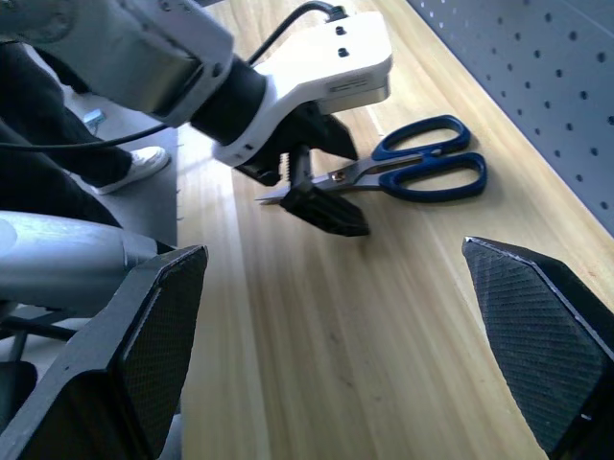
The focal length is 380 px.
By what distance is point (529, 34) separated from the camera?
0.257m

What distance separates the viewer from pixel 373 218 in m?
0.282

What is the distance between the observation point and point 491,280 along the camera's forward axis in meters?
0.090

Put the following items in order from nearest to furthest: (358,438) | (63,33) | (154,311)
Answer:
(154,311)
(63,33)
(358,438)

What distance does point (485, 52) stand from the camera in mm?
315

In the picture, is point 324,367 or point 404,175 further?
point 404,175

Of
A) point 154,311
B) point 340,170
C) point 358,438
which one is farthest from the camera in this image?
point 340,170

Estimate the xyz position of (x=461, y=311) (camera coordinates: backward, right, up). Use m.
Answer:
(-0.229, 0.097, -0.050)

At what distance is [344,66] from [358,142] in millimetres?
121

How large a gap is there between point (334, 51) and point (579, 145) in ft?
0.556

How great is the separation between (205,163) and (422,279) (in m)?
0.229

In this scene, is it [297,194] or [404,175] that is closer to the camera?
[297,194]

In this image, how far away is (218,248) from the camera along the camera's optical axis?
0.303m

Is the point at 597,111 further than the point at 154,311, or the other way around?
the point at 597,111

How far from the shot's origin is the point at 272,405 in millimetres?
225

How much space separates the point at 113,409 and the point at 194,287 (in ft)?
0.115

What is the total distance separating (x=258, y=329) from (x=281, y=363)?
29mm

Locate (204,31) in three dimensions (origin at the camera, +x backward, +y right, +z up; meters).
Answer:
(-0.196, -0.051, 0.103)

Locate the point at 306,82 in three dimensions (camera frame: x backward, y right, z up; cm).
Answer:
(-21.5, 0.2, 8.3)

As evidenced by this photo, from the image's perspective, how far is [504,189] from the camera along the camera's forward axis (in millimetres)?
269

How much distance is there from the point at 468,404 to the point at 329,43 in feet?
0.716

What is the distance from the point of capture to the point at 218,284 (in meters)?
0.284

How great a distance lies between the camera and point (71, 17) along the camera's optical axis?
0.165 meters
